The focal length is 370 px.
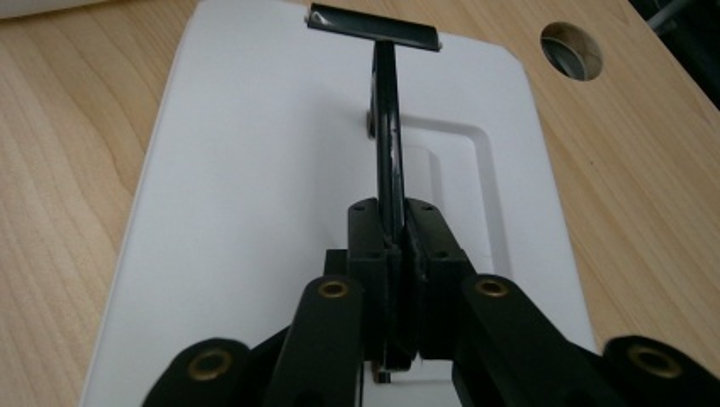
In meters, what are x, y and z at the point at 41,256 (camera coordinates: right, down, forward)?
(-0.130, 0.022, 0.149)

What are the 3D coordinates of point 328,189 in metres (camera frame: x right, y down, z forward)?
(-0.014, -0.006, 0.164)

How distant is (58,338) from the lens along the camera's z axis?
0.14 metres

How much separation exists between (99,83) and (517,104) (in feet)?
0.69

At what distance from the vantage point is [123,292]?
0.432 feet

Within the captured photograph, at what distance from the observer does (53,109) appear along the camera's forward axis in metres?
0.17

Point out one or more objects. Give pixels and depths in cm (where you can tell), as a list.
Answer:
- black clip [374,27]
- handle [386,128]
- lid [255,170]: 15.7 cm

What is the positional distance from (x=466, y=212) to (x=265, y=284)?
97mm

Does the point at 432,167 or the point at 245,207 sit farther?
the point at 432,167

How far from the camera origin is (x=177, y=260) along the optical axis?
138mm

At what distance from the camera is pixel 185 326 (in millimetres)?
120

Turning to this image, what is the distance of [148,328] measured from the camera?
0.421ft

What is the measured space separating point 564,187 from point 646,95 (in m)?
0.11

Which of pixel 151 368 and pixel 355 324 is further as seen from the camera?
pixel 151 368

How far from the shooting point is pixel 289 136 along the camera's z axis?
16.6cm

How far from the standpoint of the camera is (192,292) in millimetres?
136

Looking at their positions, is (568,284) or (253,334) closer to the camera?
(253,334)

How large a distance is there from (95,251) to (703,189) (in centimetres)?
35.1
